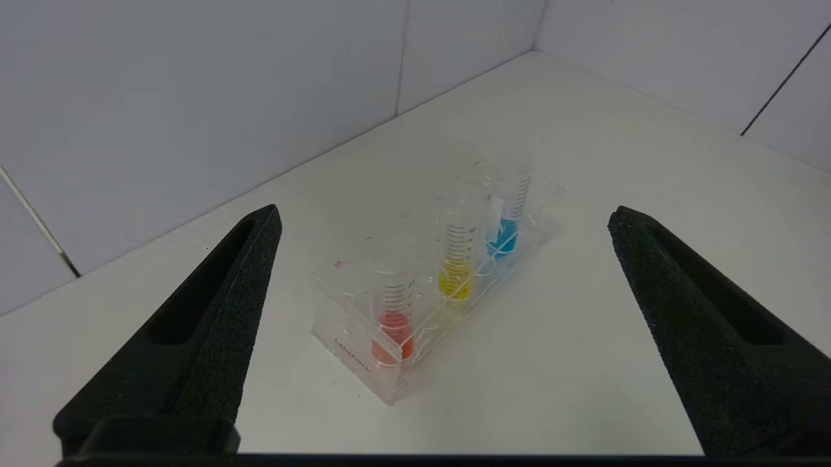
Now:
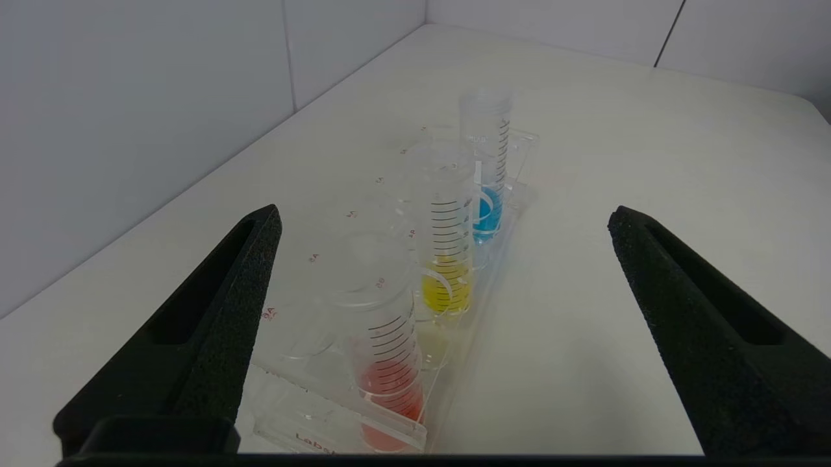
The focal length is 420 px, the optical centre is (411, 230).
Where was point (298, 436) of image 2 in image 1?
[336, 341]
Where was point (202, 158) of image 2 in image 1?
[321, 142]
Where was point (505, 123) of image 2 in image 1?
[526, 179]
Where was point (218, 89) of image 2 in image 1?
[343, 95]
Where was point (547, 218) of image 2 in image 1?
[562, 251]
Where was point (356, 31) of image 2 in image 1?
[464, 55]
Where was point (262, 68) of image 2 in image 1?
[379, 82]
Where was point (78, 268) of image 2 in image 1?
[231, 201]
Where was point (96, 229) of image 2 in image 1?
[246, 179]
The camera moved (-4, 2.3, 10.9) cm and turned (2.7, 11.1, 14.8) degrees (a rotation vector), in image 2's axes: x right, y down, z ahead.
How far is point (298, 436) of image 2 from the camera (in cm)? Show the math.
Match in image 1: (336, 341)
Lens distortion: small
Corrected for the turn = (336, 341) rotated by (-2.7, -11.1, -14.8) degrees = (283, 396)
Disparity in y = 396 − 436 = -40 px
Pixels from centre = 396 − 230 = 166 px
Depth = (focal length × move down − pixels from centre × move ahead) ÷ disparity = (420 × 2.3 − 166 × 10.9) ÷ (-40) = (966 − 1809.4) ÷ (-40) = -843.4 ÷ (-40) = 21.1 cm
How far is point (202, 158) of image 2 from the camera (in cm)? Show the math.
Match in image 1: (321, 142)
Lens distortion: small
Corrected for the turn = (321, 142) rotated by (-2.7, -11.1, -14.8) degrees = (214, 195)
Disparity in y = 195 − 158 = 37 px
Pixels from centre = 195 − 230 = -35 px
Depth = (focal length × move down − pixels from centre × move ahead) ÷ disparity = (420 × 2.3 − (-35) × 10.9) ÷ 37 = (966 − (-381.5)) ÷ 37 = 1347.5 ÷ 37 = 36.4 cm
